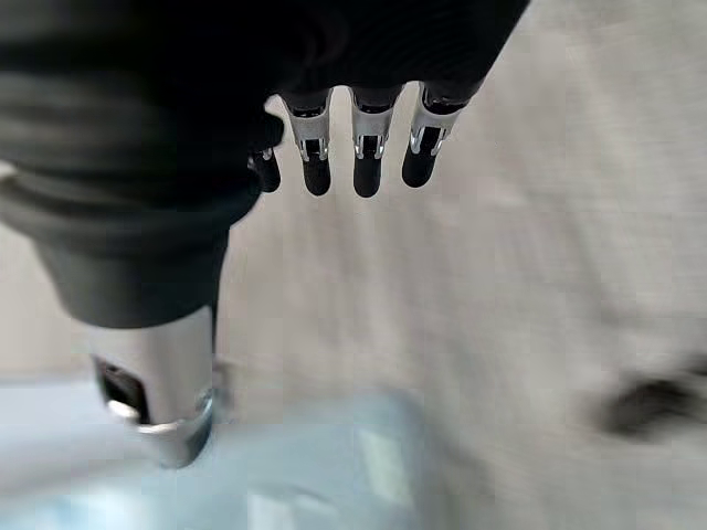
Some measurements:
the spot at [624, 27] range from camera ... 0.532 m
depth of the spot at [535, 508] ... 0.536 m
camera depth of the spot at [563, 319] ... 0.537 m
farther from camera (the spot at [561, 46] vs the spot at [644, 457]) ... the spot at [561, 46]
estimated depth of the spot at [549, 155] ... 0.567 m
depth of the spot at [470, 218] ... 0.629 m
